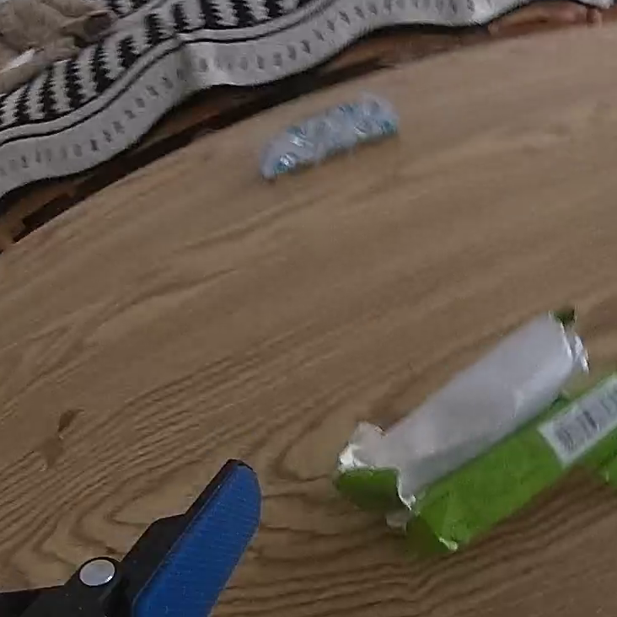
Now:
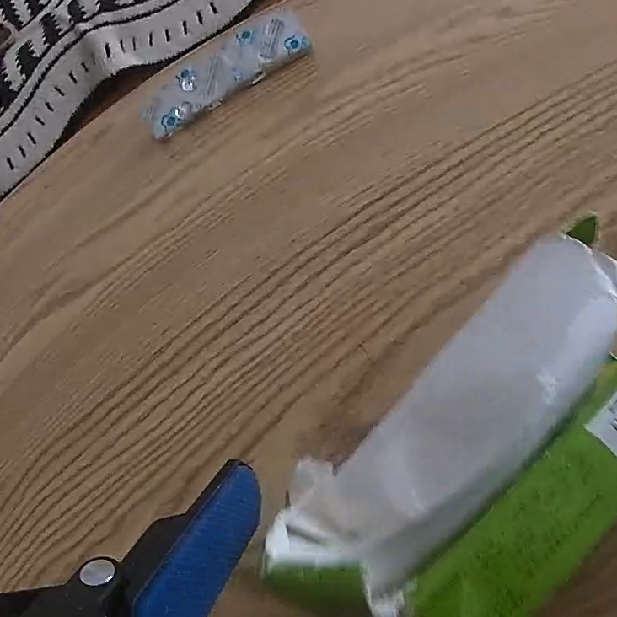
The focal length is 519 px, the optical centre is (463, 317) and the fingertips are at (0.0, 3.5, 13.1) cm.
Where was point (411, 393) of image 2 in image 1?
[438, 394]
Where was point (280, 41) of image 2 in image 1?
[375, 120]
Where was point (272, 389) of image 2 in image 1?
[342, 382]
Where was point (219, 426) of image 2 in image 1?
[299, 400]
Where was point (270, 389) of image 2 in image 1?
[341, 382]
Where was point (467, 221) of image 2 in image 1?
[493, 294]
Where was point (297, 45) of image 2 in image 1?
[388, 126]
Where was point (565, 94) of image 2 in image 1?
[588, 208]
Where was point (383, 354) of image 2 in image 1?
[422, 371]
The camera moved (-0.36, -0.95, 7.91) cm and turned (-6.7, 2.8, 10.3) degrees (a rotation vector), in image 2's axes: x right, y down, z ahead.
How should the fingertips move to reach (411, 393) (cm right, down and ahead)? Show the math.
Same point in image 1: (438, 394)
Lens distortion: small
Without the rotation = (438, 394) rotated by (6.7, -2.8, -10.3) degrees = (422, 339)
Shift in y = 339 − 393 = -54 px
Pixels from centre = 339 − 317 = 22 px
Depth = (focal length × move down − pixels from centre × move ahead) ÷ shift = (519 × (-0.95) − 22 × 7.91) ÷ (-54) = (-493.05 − 174.02) ÷ (-54) = -667.07 ÷ (-54) = 12.4 cm
Right of the camera = (x − centre x) × depth ÷ focal length = (411 − 463) × 12.4 ÷ 519 = -1.2 cm
Down from the camera = (y − centre y) × depth ÷ focal length = (393 − 317) × 12.4 ÷ 519 = 1.8 cm
From the fingertips = (right, down, depth) − fingertips = (-1.2, 1.8, 12.4) − (0.0, 3.5, 13.1) = (-1.2, -1.7, -0.7) cm
Between the fingers? maybe
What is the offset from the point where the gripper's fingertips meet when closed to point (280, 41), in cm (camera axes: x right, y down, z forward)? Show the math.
Same point in image 1: (375, 120)
Lens distortion: too large to triangulate
Estimated depth ≈ 26.4 cm
Right of the camera ≈ -10.9 cm
Down from the camera ≈ -16.4 cm
From the fingertips = (right, down, depth) − fingertips = (-10.9, -16.4, 26.4) − (0.0, 3.5, 13.1) = (-10.9, -19.9, 13.3) cm
Between the fingers? no
